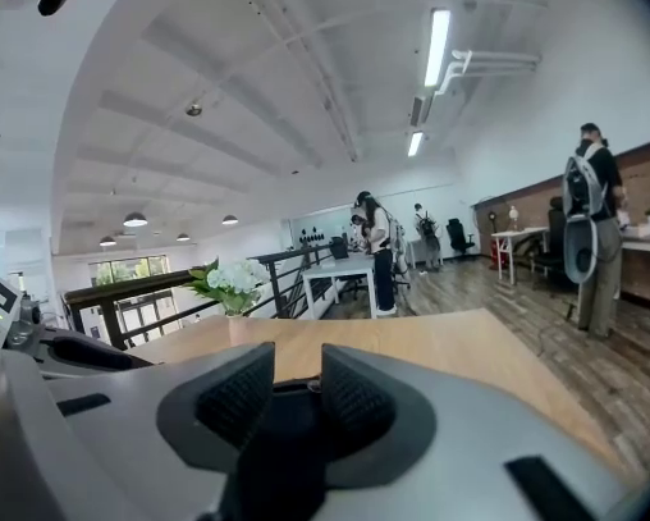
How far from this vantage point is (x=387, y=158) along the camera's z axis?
4980 mm

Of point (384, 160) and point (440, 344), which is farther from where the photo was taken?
point (384, 160)

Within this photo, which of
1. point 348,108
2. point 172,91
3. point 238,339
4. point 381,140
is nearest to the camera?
point 238,339

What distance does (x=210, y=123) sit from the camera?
265.5cm

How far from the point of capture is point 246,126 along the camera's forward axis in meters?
3.048

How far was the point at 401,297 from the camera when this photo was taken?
9.945 feet

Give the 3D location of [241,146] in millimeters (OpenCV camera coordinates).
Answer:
(-1817, -2573, 3659)

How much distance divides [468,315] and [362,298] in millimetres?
2799

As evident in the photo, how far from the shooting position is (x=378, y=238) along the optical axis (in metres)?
2.395

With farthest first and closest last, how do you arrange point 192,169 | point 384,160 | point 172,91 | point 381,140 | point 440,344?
point 384,160, point 381,140, point 192,169, point 172,91, point 440,344

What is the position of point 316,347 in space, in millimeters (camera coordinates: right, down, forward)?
(-19, 244, 520)

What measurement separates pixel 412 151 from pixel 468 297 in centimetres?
344.4

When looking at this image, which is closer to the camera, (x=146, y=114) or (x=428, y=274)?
(x=146, y=114)

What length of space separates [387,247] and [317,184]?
12.303ft

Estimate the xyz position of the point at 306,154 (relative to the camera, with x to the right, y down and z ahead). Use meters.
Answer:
(-0.416, -2.723, 4.543)

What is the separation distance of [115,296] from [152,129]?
142.58 inches

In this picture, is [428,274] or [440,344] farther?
[428,274]

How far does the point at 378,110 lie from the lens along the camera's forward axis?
3.209m

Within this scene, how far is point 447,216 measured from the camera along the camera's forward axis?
4.578m

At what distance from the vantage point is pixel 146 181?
318.5 cm

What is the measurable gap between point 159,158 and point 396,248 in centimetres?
487.0

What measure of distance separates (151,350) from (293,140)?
14.872ft

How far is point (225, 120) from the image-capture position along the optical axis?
8.977 feet
